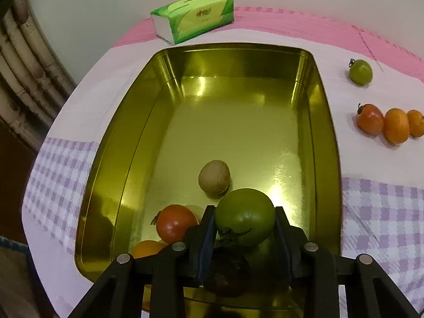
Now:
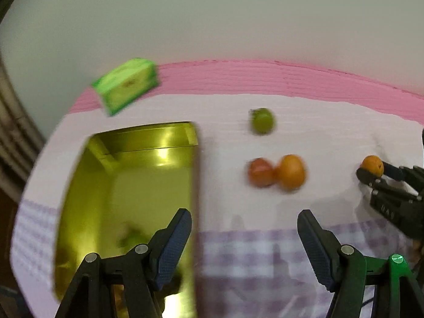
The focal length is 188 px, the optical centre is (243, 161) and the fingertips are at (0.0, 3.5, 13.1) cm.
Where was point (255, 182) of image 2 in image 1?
[363, 128]
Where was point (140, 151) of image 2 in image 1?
[224, 77]
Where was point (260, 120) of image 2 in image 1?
[361, 70]
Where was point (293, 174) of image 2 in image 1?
[401, 128]
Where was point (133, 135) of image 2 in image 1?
[219, 56]
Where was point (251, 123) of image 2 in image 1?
[349, 72]
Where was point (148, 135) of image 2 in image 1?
[241, 58]
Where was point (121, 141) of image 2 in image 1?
[199, 61]
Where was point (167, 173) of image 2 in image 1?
[260, 106]
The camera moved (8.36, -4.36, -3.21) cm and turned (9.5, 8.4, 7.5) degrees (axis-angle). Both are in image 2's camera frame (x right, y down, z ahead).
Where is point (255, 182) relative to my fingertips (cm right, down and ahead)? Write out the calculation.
Same point in image 1: (363, 128)
Lens distortion: too large to triangulate
Depth by eye ≈ 21.2 cm
Right of the camera = (x - centre x) × depth / focal length = (255 - 243) × 21.2 / 188 = 1.4 cm
Down from the camera = (y - centre y) × depth / focal length = (182 - 161) × 21.2 / 188 = 2.4 cm
From the fingertips = (right, down, depth) - fingertips = (1.4, 2.4, 21.2) - (0.0, 3.5, 13.1) = (1.4, -1.1, 8.1) cm
Would closing now pinch that exact spot? no
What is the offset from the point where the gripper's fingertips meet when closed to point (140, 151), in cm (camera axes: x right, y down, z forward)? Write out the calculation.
Same point in image 1: (224, 77)
Lens distortion: too large to triangulate
Depth by eye ≈ 24.2 cm
Right of the camera ≈ -14.9 cm
Down from the camera ≈ -1.5 cm
From the fingertips = (right, down, depth) - fingertips = (-14.9, -1.5, 24.2) - (0.0, 3.5, 13.1) = (-14.9, -5.0, 11.1) cm
Would closing now pinch that exact spot? no
